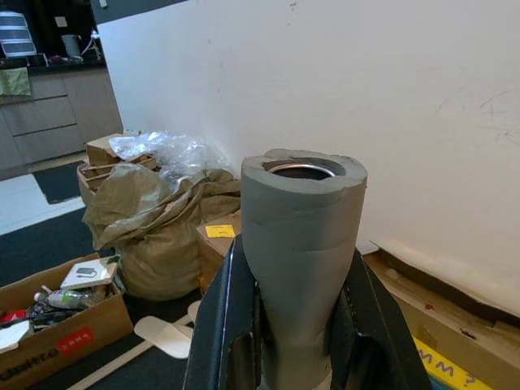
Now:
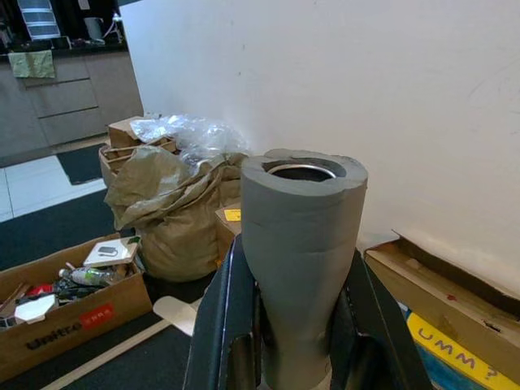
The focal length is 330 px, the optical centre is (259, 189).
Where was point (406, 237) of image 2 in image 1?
[384, 248]
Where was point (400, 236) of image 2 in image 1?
[379, 248]
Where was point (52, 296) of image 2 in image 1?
[26, 323]
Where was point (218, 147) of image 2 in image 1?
[198, 163]
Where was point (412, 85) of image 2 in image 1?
[383, 102]
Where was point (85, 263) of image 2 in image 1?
[62, 286]
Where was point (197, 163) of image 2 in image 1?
[178, 180]
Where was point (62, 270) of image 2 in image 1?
[37, 294]
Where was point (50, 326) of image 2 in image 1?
[24, 354]
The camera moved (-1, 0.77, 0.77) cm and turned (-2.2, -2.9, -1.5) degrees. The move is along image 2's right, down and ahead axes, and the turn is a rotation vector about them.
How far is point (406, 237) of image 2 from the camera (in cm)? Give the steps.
Same point in image 1: (384, 248)
Lens distortion: small
Corrected for the turn = (384, 248) rotated by (2.2, 2.9, 1.5) degrees = (401, 240)
Shift in x = 401 − 406 = -5 px, too small to triangulate
Depth ≈ 86.7 cm
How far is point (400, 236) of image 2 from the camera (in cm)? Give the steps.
Same point in image 1: (379, 248)
Lens distortion: small
Corrected for the turn = (379, 248) rotated by (2.2, 2.9, 1.5) degrees = (396, 239)
Shift in x = 396 − 400 = -4 px, too small to triangulate
Depth ≈ 88.4 cm
